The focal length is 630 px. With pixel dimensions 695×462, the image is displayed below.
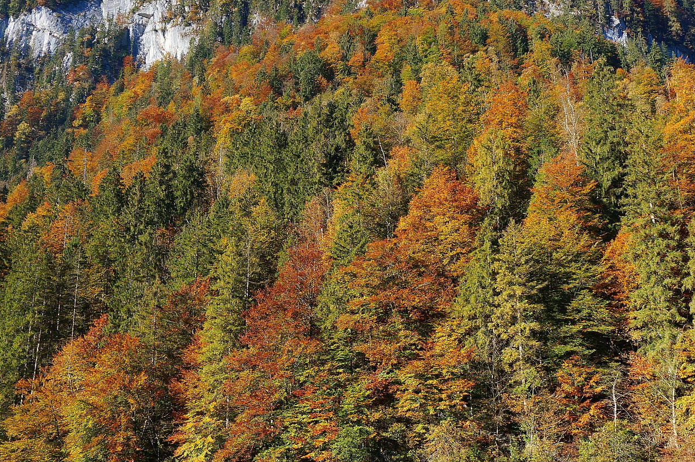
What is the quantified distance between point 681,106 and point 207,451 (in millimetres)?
54930

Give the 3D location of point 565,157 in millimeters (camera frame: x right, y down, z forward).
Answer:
(19853, -6707, 56190)

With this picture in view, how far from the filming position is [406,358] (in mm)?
42919

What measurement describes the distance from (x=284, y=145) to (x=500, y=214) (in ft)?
116

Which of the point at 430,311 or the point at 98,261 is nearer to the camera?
the point at 430,311

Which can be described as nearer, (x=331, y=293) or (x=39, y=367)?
(x=331, y=293)

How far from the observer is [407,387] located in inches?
1633

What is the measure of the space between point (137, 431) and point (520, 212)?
119 ft

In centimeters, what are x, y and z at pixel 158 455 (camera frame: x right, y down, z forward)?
(-1490, 1781, 4997)

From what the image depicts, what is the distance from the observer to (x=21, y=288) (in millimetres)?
62719

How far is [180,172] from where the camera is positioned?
81.1 m

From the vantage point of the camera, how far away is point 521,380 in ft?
130

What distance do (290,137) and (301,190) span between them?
41.4 feet

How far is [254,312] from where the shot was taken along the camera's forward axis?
4853 centimetres

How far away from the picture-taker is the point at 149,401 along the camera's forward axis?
49.7 metres

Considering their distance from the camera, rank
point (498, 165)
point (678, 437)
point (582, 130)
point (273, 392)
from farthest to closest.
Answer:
point (582, 130), point (498, 165), point (273, 392), point (678, 437)

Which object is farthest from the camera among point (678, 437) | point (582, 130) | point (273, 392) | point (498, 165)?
point (582, 130)

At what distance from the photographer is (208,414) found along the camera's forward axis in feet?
153

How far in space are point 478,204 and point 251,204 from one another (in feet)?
90.6

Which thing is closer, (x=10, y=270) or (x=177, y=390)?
(x=177, y=390)

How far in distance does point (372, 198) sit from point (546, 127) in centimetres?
2060

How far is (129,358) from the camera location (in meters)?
50.4

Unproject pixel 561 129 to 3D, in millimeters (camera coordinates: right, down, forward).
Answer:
(23023, -10968, 66580)
